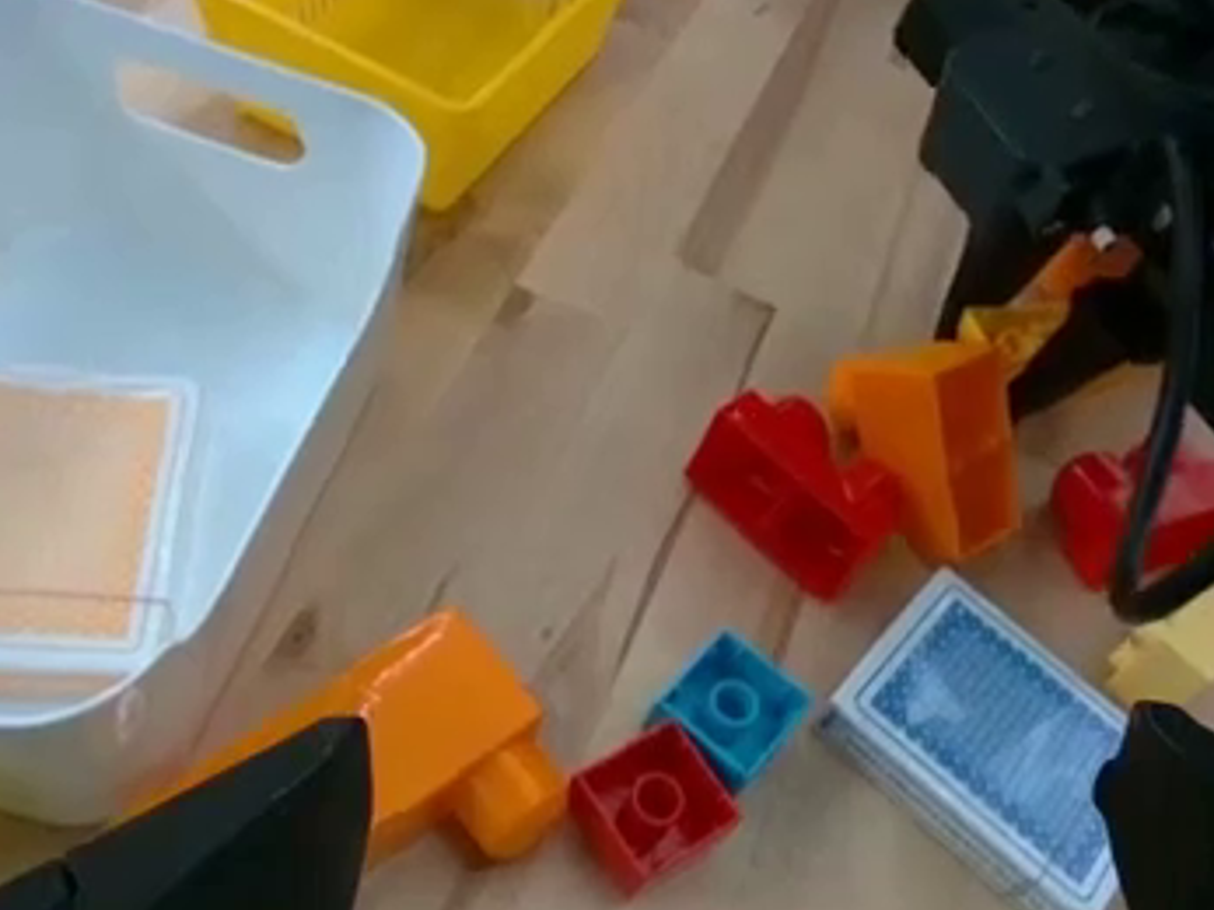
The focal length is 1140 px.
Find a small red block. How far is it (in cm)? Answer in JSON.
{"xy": [652, 806], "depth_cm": 29.1}
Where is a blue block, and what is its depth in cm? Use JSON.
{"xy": [739, 705], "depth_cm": 30.6}
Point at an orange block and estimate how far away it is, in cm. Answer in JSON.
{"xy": [460, 761], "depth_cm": 26.9}
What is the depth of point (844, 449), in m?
0.381
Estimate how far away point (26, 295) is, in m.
0.342
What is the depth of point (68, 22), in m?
0.311
